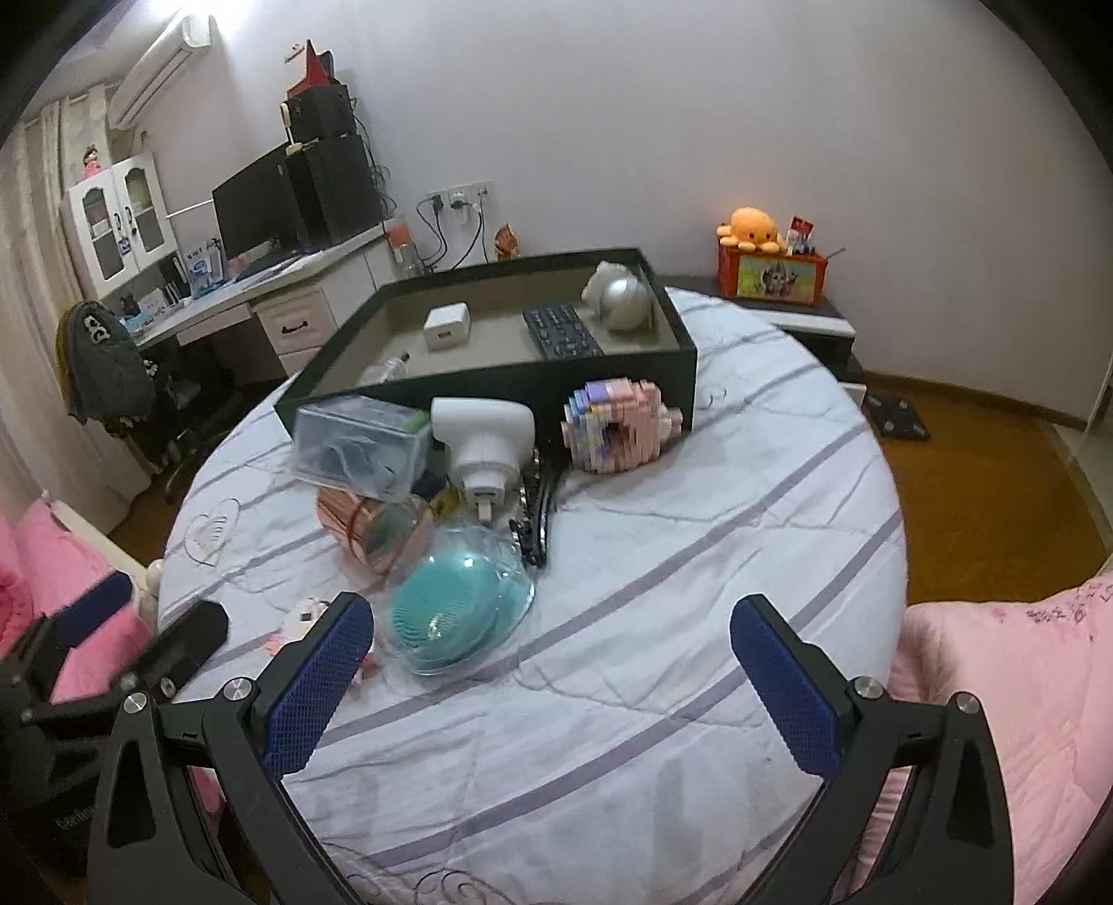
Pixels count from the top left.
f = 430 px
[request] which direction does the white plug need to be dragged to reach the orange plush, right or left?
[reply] right
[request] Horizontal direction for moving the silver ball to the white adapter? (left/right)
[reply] left
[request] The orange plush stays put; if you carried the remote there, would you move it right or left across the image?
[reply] right
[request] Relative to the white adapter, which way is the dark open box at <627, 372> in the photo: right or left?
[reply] right
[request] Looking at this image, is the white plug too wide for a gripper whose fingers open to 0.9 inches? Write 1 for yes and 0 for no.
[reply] 1
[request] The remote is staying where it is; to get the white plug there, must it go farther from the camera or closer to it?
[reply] farther
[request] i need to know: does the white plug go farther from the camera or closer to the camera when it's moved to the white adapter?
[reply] farther
